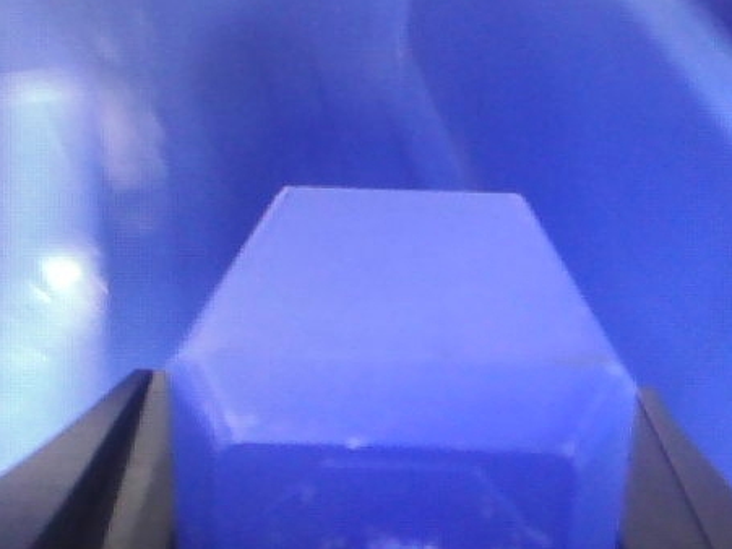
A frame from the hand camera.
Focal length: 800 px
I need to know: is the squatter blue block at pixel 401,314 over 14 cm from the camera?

no

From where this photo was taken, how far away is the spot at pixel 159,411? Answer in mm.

104 mm.

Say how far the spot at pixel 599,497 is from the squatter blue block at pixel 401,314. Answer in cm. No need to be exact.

About 3 cm, straight-line.

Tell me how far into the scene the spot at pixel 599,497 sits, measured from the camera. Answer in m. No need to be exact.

It's about 0.08 m away.

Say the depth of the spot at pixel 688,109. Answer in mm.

Roughly 230 mm.

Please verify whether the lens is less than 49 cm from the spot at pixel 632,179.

yes

